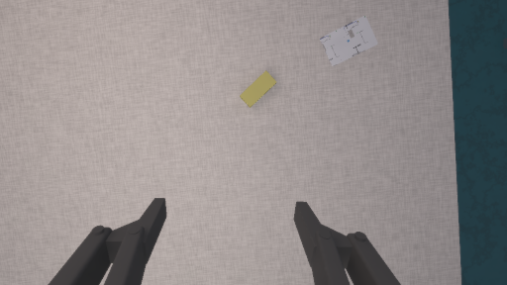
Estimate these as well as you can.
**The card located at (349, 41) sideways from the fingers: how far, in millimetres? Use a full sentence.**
The arm's lateral step to align the jaws with the card located at (349, 41) is 199 mm right.

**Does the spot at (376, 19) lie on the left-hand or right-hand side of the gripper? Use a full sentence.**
The spot at (376, 19) lies to the gripper's right.

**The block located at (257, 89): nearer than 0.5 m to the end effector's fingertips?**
Yep.

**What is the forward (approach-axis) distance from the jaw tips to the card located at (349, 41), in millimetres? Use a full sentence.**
The fingertips would come level with the card located at (349, 41) after a forward move of 340 mm.

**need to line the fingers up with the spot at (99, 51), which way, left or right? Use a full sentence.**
With the gripper as reference, the spot at (99, 51) sits to the left.

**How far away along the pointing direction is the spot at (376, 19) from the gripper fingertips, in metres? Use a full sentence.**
Moving straight along its axis, the tool tip reaches the level of the spot at (376, 19) after 0.351 m.

